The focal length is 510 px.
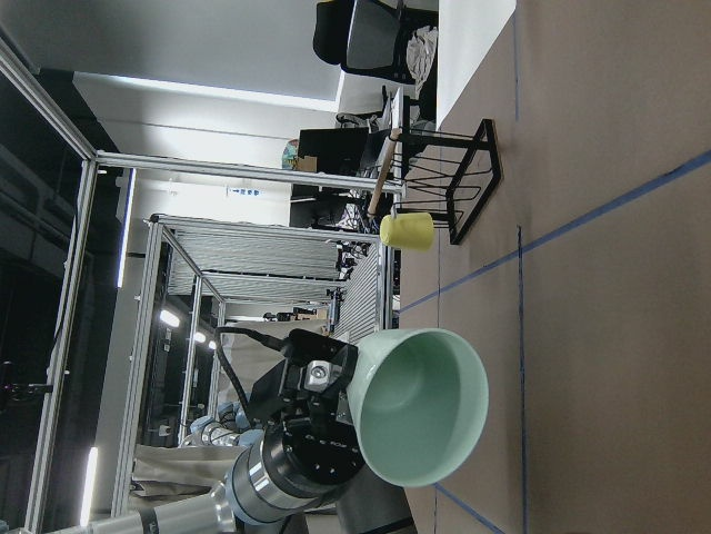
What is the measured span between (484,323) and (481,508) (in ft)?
0.96

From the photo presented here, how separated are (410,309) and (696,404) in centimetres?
99.5

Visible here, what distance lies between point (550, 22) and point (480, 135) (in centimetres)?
24.2

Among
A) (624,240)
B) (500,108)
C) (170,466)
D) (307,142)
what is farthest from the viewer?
(307,142)

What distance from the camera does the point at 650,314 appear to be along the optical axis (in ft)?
1.52

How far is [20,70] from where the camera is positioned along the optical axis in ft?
3.77

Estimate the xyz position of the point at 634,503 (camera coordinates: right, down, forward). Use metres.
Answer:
(0.253, 0.217, 0.466)

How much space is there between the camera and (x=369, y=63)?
3430mm

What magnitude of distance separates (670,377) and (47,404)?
1.43 metres

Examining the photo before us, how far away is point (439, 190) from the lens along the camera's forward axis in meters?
1.19

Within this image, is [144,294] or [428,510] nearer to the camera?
[428,510]

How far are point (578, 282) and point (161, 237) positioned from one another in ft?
6.49

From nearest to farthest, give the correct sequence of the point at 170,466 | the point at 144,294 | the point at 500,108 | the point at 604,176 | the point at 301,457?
the point at 301,457, the point at 604,176, the point at 500,108, the point at 170,466, the point at 144,294

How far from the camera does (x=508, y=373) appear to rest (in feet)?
2.47

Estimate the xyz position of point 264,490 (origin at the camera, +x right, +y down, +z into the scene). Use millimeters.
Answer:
(-79, 194, 444)

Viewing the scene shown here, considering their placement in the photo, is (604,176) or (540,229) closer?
(604,176)

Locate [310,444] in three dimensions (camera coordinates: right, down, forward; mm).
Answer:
(-37, 141, 406)

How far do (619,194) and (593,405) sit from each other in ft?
0.73

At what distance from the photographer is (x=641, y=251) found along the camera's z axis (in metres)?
0.48

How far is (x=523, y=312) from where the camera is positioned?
2.358 ft

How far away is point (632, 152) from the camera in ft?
1.66

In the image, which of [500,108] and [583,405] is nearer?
[583,405]

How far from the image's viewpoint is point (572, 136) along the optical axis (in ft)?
2.03
